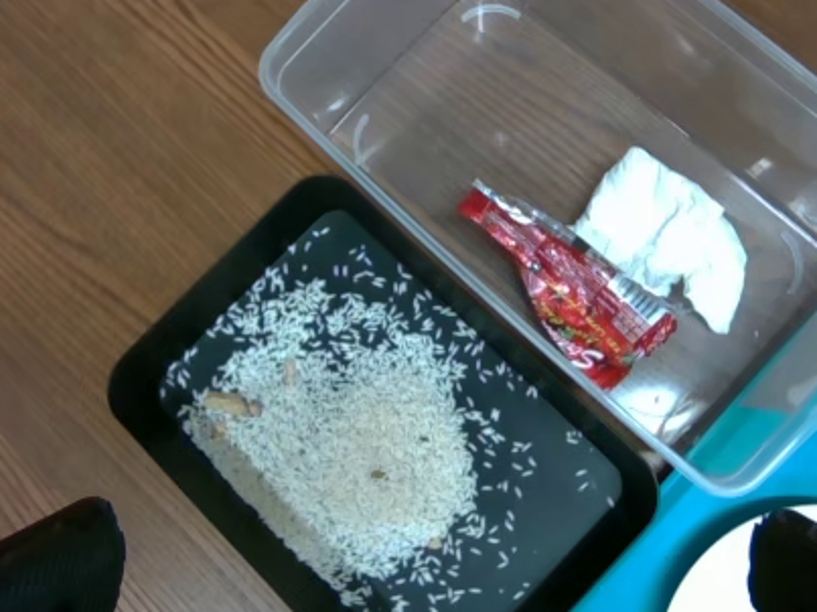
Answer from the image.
Query: So that the arms' paths don't cross, which object should the left-hand arm in the image handle, the red wrapper or the rice?
Result: the rice
Query: Counting the rice and the red wrapper, how many lie further left in the image than the red wrapper: none or one?
Result: one
Query: For a close-range photo scan at the same distance, which of the rice or the white napkin at pixel x=651, y=223 would take more shots to cover completely?
Result: the rice
Query: Which of the red wrapper or the rice sits with a smaller gap to the image's lower border?
Result: the rice
Query: With pixel x increasing to the right, is the image centre's x minus the white napkin at pixel x=651, y=223's x-coordinate negative or positive?
Result: negative
